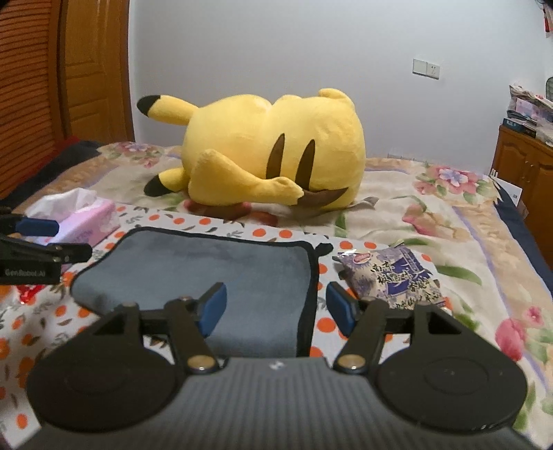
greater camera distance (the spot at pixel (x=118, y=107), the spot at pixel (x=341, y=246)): spot at pixel (x=118, y=107)
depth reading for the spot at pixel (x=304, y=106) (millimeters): 444
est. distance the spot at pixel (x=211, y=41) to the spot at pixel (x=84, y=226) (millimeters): 1475
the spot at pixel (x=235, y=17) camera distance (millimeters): 1139
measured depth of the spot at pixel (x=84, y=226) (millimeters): 320
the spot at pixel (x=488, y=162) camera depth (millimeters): 1216
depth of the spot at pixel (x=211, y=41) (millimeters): 1241
